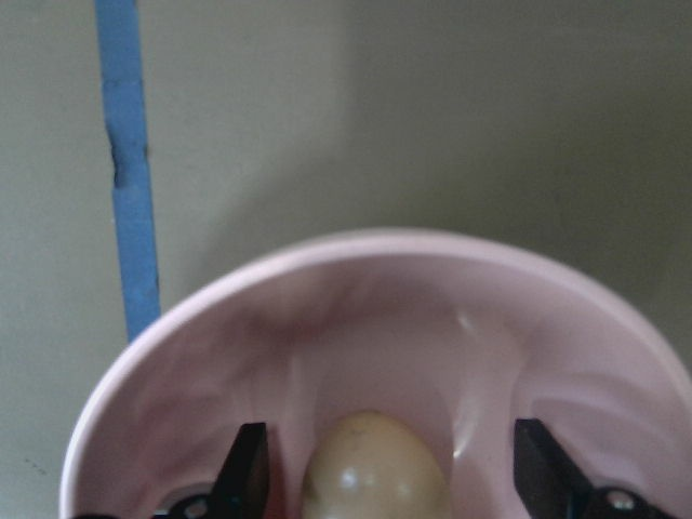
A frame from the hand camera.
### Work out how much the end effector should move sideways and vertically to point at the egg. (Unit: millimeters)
6 mm left, 1 mm down

